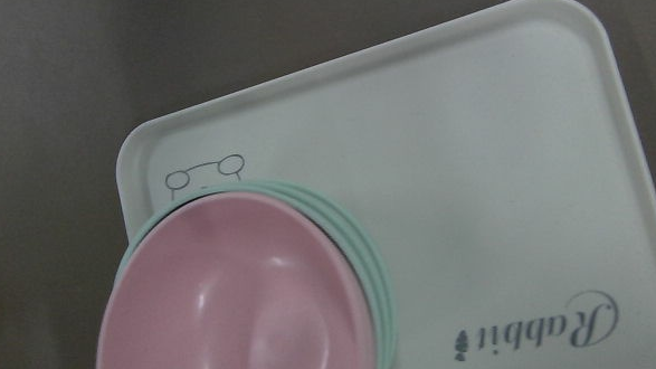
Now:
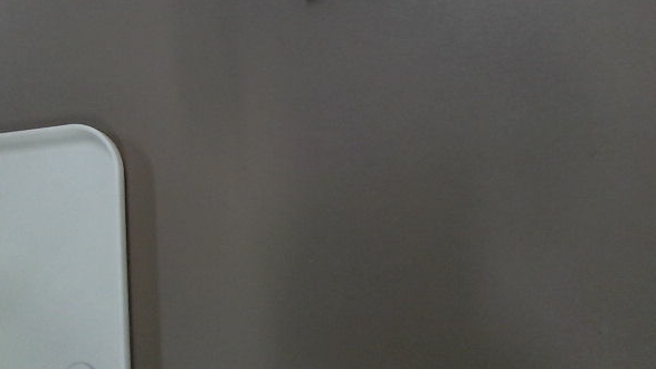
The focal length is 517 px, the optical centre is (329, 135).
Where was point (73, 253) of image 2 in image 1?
[544, 159]
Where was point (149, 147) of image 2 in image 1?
[627, 8]
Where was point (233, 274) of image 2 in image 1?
out of view
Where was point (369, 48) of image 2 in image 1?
out of view
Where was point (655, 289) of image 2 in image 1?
out of view
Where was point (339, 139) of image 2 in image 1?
out of view
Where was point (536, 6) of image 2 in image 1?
out of view
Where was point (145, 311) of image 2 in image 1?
out of view
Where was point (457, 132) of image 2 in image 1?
out of view
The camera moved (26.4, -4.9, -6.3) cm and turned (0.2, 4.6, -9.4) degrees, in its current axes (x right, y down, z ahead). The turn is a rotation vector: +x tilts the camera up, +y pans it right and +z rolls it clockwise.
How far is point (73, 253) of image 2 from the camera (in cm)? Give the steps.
Same point in image 1: (544, 159)
Lens distortion: small
With the camera's turn undone = (544, 159) rotated by (-0.2, -4.6, 9.4) degrees = (490, 191)
Disparity in x = 490 − 73 = 417 px
Pixels from centre = 490 − 329 = 161 px
Depth = (focal length × move right − pixels from centre × move ahead) ÷ disparity = (517 × 26.4 − 161 × (-6.3)) ÷ 417 = (13648.8 − (-1014.3)) ÷ 417 = 14663.1 ÷ 417 = 35.2 cm
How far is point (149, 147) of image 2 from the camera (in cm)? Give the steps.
Same point in image 1: (627, 8)
Lens distortion: small
With the camera's turn undone = (627, 8) rotated by (-0.2, -4.6, 9.4) degrees = (590, 60)
Disparity in x = 590 − 149 = 441 px
Pixels from centre = 590 − 329 = 261 px
Depth = (focal length × move right − pixels from centre × move ahead) ÷ disparity = (517 × 26.4 − 261 × (-6.3)) ÷ 441 = (13648.8 − (-1644.3)) ÷ 441 = 15293.1 ÷ 441 = 34.7 cm
